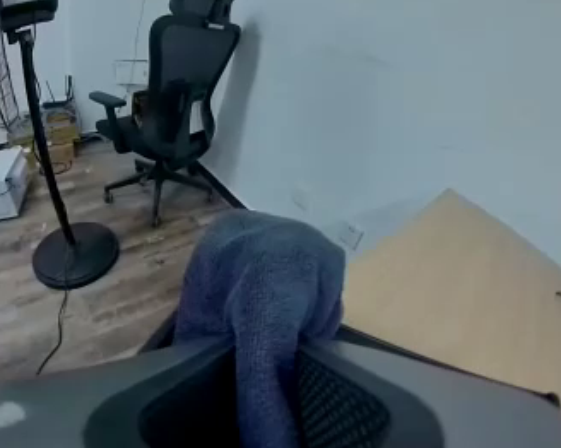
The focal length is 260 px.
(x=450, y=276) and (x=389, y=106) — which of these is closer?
(x=450, y=276)

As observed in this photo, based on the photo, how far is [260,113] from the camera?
1169 mm

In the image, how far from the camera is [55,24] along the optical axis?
121.9cm

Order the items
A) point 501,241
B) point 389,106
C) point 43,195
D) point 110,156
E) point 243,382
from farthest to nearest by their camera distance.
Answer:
point 110,156 > point 43,195 > point 389,106 > point 501,241 > point 243,382

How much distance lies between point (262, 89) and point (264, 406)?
4.100 ft

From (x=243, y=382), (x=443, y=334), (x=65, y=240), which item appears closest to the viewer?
(x=243, y=382)

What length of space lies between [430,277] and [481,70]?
0.614 meters

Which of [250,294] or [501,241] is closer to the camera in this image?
[250,294]

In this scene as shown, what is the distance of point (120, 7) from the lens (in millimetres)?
1449

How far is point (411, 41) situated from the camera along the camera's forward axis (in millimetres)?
620

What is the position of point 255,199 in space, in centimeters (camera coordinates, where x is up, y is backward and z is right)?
(13.5, -138.8, -13.5)

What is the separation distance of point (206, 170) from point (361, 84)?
3.958 ft

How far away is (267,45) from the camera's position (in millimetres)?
1012

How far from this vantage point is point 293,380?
0.090 metres

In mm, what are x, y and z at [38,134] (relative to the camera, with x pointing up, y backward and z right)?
(302, -658, -844)

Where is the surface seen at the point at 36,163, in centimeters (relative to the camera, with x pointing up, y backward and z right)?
(41.6, -139.9, -176.8)

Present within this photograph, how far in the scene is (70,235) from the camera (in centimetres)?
97.2

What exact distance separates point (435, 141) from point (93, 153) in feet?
7.413

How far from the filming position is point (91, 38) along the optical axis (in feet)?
4.806

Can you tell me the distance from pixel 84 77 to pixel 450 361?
2.633 m

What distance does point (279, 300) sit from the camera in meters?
0.096

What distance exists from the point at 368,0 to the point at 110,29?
6.762ft
